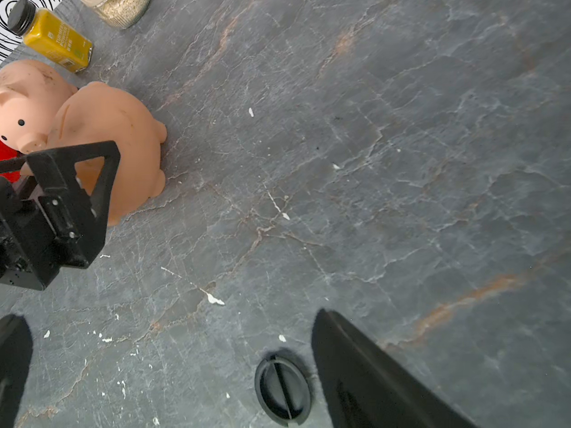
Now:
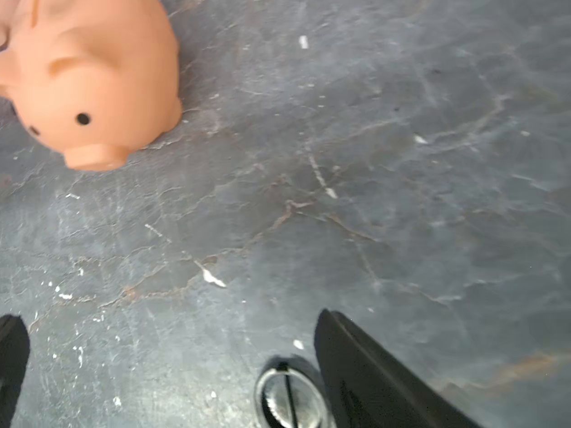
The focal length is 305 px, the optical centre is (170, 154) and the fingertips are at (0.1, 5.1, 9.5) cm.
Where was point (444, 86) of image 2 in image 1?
[344, 127]
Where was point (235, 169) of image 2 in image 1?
[219, 212]
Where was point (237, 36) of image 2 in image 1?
[207, 115]
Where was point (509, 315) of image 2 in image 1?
[415, 281]
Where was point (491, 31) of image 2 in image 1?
[365, 86]
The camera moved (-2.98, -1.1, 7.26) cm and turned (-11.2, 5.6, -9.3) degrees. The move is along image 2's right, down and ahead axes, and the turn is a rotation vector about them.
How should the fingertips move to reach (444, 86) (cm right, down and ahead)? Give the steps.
Match in image 1: (344, 127)
Lens distortion: small
Without the rotation = (344, 127) rotated by (11.2, -5.6, 9.3) degrees = (317, 94)
Parallax in x = 317 - 444 = -127 px
Pixels from centre = 317 - 170 = 147 px
Depth = (focal length * move right - pixels from centre * move ahead) / parallax = (305 * (-2.98) - 147 * 7.26) / (-127) = (-908.9 - 1067.22) / (-127) = -1976.12 / (-127) = 15.6 cm
Right of the camera ≈ 14.0 cm
Down from the camera ≈ -3.3 cm
Offset = (right, down, depth) - fingertips = (14.0, -3.3, 15.6) - (0.1, 5.1, 9.5) = (13.9, -8.4, 6.1) cm
Would closing now pinch that exact spot? no
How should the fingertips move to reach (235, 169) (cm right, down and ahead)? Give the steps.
Match in image 1: (219, 212)
Lens distortion: small
Without the rotation = (219, 212) rotated by (11.2, -5.6, 9.3) degrees = (183, 156)
Parallax in x = 183 - 235 = -52 px
Pixels from centre = 183 - 170 = 13 px
Depth = (focal length * move right - pixels from centre * move ahead) / parallax = (305 * (-2.98) - 13 * 7.26) / (-52) = (-908.9 - 94.38) / (-52) = -1003.28 / (-52) = 19.3 cm
Right of the camera = (x - centre x) * depth / focal length = (235 - 170) * 19.3 / 305 = 4.1 cm
Down from the camera = (y - centre y) * depth / focal length = (169 - 154) * 19.3 / 305 = 0.9 cm
Offset = (right, down, depth) - fingertips = (4.1, 0.9, 19.3) - (0.1, 5.1, 9.5) = (4.0, -4.2, 9.8) cm
Would closing now pinch that exact spot? no
